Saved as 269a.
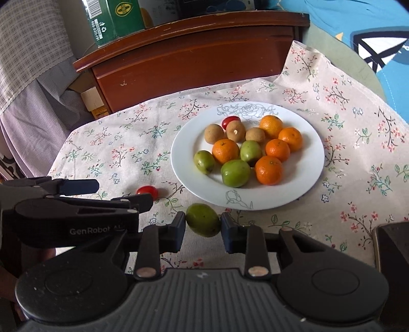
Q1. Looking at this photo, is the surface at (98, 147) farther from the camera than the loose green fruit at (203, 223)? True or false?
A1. true

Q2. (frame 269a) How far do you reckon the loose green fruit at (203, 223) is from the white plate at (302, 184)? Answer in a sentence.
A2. The distance separating the loose green fruit at (203, 223) and the white plate at (302, 184) is roughly 11.9 centimeters.

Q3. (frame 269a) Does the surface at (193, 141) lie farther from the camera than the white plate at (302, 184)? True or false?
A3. true

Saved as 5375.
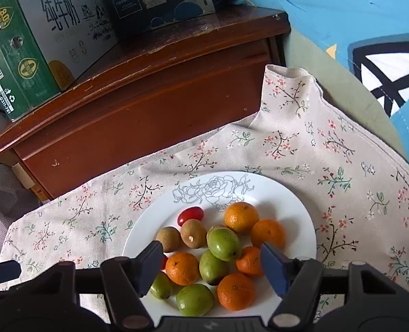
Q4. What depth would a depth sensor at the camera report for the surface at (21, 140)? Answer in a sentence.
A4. The z-distance from the camera to the surface at (21, 140) is 31.9 centimeters.

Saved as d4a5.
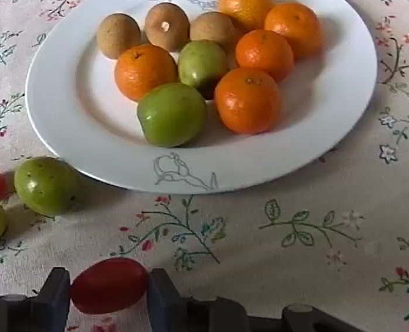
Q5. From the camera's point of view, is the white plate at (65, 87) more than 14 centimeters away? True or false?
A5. true

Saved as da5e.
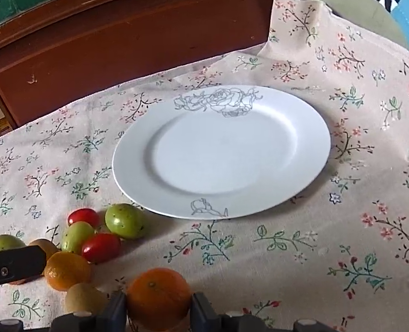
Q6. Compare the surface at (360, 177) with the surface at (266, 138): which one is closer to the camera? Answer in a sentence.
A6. When the surface at (360, 177) and the surface at (266, 138) are compared by distance to the camera, the closer is the surface at (360, 177).

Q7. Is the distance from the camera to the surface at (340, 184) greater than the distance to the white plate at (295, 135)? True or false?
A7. false

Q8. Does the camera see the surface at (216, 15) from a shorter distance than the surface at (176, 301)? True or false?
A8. false

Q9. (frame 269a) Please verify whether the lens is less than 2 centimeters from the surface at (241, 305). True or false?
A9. false

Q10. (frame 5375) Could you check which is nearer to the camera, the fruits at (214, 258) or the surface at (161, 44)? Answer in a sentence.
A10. Of the two, the fruits at (214, 258) and the surface at (161, 44), the one nearest the camera is the fruits at (214, 258).

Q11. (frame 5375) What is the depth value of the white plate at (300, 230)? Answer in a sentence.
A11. The white plate at (300, 230) appears at a camera distance of 22.9 centimeters.

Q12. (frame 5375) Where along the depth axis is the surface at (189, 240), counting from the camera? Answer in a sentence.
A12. In camera coordinates, the surface at (189, 240) has a depth of 24.7 centimeters.

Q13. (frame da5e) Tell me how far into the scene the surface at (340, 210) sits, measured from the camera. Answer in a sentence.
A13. The surface at (340, 210) appears at a camera distance of 23.4 centimeters.

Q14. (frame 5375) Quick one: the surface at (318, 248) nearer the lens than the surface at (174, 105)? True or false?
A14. true

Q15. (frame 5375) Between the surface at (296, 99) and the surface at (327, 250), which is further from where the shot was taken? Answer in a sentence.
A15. Measured from the camera, the farther of the surface at (327, 250) and the surface at (296, 99) is the surface at (296, 99).

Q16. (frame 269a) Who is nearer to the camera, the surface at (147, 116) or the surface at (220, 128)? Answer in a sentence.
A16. Between the surface at (220, 128) and the surface at (147, 116), the nearer to the camera turns out to be the surface at (220, 128).

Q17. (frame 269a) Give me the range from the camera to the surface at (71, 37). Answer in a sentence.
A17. Along the camera's viewing axis, the surface at (71, 37) is 47.8 centimeters out.

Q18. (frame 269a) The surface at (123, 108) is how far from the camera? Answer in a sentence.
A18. The surface at (123, 108) appears at a camera distance of 39.9 centimeters.

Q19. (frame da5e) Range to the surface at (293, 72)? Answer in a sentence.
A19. The camera is separated from the surface at (293, 72) by 40.7 centimeters.

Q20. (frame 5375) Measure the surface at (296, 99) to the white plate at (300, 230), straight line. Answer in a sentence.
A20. As the crow flies, the surface at (296, 99) to the white plate at (300, 230) is 17.1 centimeters.

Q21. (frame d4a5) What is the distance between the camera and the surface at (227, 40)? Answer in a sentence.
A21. The surface at (227, 40) has a depth from the camera of 23.6 centimeters.

